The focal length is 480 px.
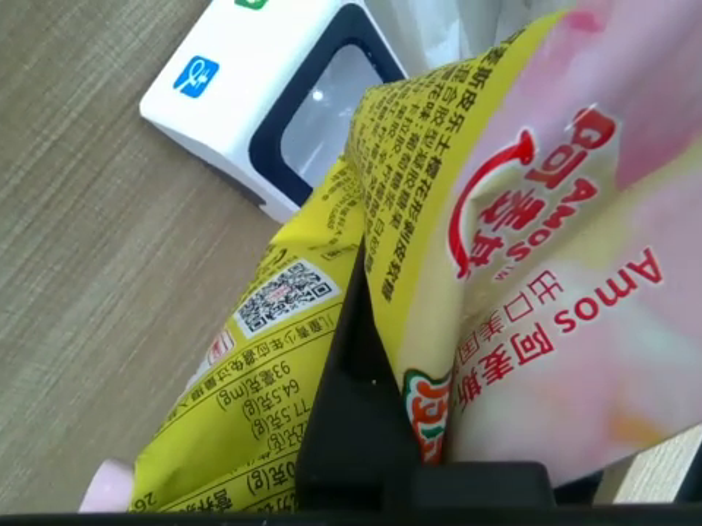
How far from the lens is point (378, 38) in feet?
0.696

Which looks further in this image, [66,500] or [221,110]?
[66,500]

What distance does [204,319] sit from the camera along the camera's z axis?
289mm

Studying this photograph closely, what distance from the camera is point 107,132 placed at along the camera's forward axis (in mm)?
203

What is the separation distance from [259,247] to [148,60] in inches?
4.90

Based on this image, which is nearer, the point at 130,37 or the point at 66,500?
the point at 130,37

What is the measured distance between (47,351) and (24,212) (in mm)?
70

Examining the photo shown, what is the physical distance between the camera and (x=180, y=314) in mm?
274

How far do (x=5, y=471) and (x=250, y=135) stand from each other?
20.5 cm

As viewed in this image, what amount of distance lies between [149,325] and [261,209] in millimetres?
89

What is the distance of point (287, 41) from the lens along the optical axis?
18.4 centimetres

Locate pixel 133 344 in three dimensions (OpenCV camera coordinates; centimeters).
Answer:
(-11.6, 4.4, 25.9)

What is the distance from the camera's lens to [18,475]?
24.2 centimetres

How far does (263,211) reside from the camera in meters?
0.280

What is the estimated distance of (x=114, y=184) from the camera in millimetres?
215

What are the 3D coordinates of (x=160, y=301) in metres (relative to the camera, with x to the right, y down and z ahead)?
(-0.103, 0.021, 0.260)

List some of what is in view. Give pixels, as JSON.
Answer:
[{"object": "QR code", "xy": [287, 298]}, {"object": "crinkly yellow-and-pink snack packet", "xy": [533, 263]}]
